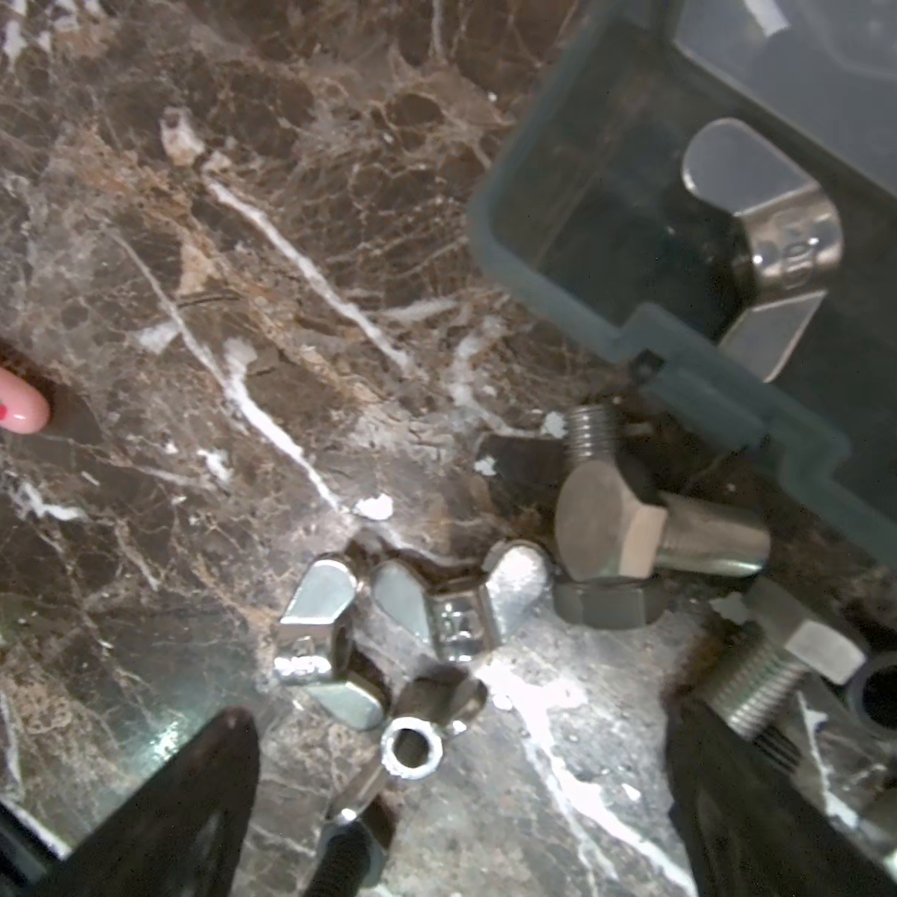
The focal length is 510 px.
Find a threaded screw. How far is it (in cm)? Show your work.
Position in the image: (592, 421)
Endpoints: (565, 437), (620, 436)
Apparent size = √((620 − 565)² + (437 − 436)²) = 55 px
Actual size ≈ 1.3 cm
Distance = focal length × actual size ÷ apparent size = 510 × 1.3 ÷ 55 = 12.1 cm
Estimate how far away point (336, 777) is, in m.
0.163
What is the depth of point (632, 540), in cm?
9.6
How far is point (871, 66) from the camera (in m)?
0.114
